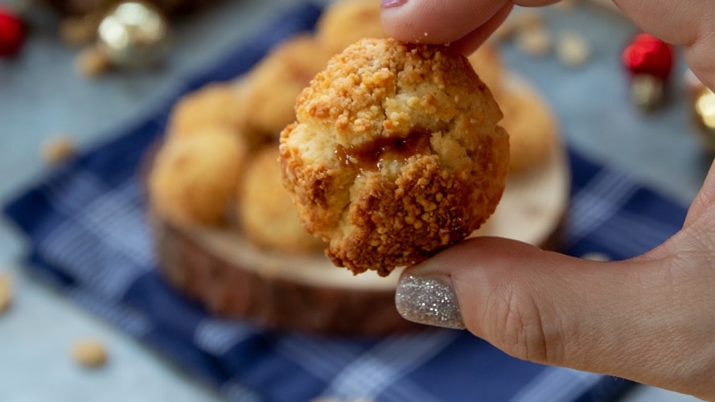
### Am I right that the red christmas ornament @ (648, 69) is wider than 3.6 cm?
A) No
B) Yes
A

### How far from the stack of cookie @ (264, 100) is the wood slice stand @ (325, 282)?
A) 5.1 cm
B) 7.4 cm
B

### What's the spatial distance between the red christmas ornament @ (648, 69) and the gold christmas ornament @ (707, 114)?
A) 4.9 cm
B) 3.3 cm
A

### Please estimate the real-world length of the stack of cookie @ (264, 100), taking its longest visible dimension.
A) 14.9 cm
B) 58.3 cm
C) 37.0 cm
D) 23.4 cm
A

### What's the camera depth reading for the wood slice stand @ (325, 282)?
A) 52.3 cm
B) 34.2 cm
A

### The red christmas ornament @ (648, 69) — how long is it?
A) 3.3 cm
B) 5.7 cm
A

